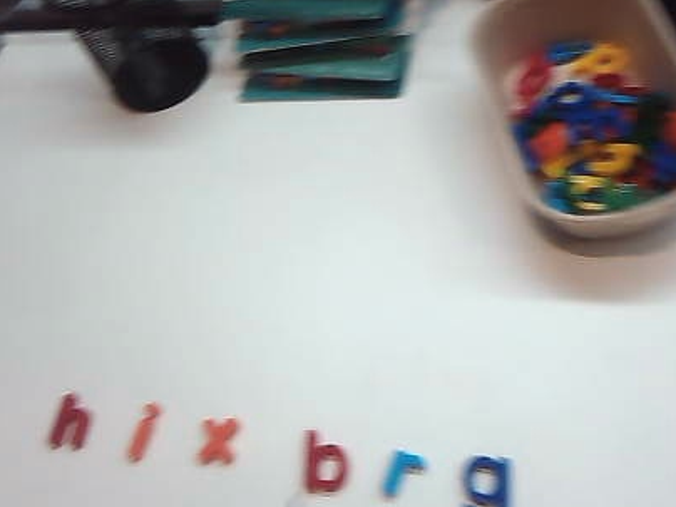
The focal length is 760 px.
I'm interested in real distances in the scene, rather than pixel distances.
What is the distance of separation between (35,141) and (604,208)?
0.437 metres

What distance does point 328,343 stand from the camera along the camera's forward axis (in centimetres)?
44.2

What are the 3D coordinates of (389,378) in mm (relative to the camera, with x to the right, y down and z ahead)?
(28, 69, 420)

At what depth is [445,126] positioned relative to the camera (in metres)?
0.517

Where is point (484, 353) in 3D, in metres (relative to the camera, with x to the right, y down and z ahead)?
(0.080, 0.055, 0.413)

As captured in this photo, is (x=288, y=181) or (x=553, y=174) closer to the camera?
(x=553, y=174)

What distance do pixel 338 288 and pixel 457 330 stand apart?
7.9 cm

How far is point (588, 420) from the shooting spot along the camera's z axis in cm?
37.8

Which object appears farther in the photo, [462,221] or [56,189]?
[56,189]

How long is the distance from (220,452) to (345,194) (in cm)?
18.4

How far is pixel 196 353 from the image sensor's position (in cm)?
46.1

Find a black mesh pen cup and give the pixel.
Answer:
[144,59]

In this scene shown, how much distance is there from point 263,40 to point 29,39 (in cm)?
25.8

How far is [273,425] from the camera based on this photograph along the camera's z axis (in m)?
0.421

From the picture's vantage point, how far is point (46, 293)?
518 millimetres

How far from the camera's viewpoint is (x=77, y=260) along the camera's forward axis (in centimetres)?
52.9

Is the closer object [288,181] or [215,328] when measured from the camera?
[215,328]

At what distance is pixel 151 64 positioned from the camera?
577 millimetres
